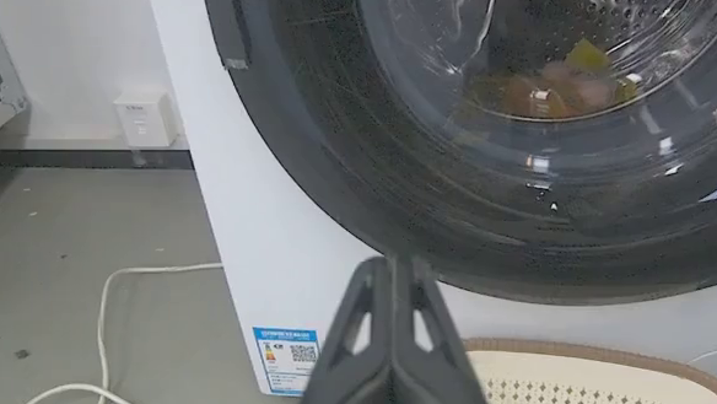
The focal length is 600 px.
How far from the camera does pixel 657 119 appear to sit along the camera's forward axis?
45.9cm

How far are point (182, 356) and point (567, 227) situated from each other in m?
0.569

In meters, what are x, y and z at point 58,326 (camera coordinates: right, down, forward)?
(-0.442, 0.184, 0.904)

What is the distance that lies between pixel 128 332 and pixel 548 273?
2.092ft

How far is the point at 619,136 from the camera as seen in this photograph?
0.473 metres

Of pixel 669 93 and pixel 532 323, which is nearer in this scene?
pixel 669 93

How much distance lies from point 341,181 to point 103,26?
832 mm

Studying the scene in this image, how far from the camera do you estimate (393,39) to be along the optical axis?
0.462 metres

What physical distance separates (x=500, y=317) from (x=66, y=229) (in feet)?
2.847

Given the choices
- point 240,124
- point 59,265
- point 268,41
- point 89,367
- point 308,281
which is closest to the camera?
point 268,41

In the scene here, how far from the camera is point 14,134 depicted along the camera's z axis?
4.234ft

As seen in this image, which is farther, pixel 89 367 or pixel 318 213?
pixel 89 367

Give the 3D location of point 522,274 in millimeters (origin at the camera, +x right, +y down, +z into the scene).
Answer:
(135, 60, 485)

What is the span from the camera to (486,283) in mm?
499

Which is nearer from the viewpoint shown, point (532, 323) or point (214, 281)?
point (532, 323)

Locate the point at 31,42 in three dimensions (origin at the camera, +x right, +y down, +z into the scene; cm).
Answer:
(-60.5, -29.4, 116.1)

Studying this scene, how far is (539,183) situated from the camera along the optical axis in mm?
480

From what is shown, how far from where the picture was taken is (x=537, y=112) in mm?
485

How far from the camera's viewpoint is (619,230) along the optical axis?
1.484 feet

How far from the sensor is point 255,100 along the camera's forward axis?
452 millimetres

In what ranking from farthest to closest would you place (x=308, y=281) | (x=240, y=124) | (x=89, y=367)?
(x=89, y=367), (x=308, y=281), (x=240, y=124)

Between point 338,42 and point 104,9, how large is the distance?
0.815 meters

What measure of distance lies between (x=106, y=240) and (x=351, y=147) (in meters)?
0.759
